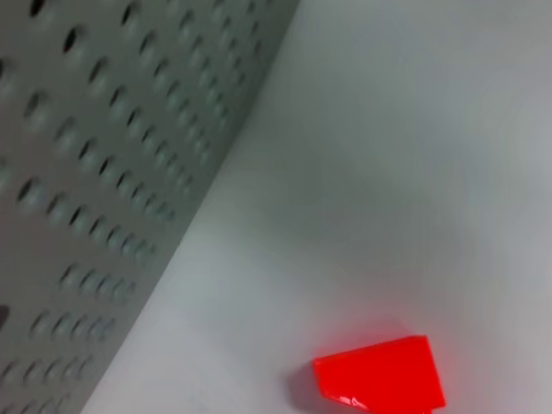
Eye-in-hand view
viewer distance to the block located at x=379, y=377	18 cm
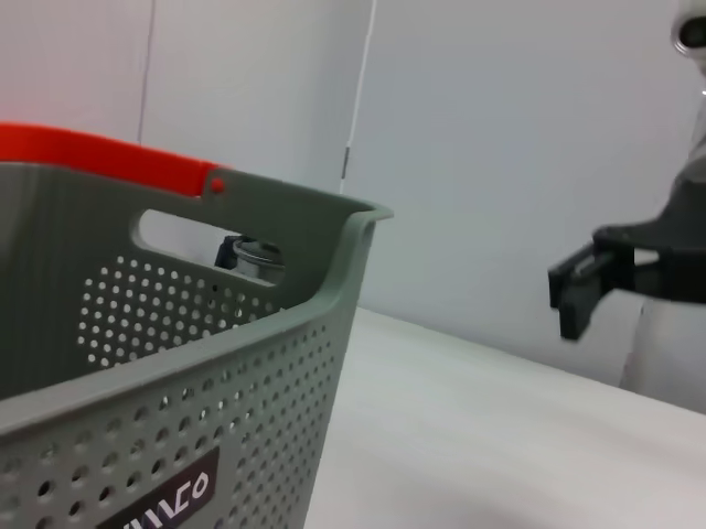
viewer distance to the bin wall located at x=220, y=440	23 cm
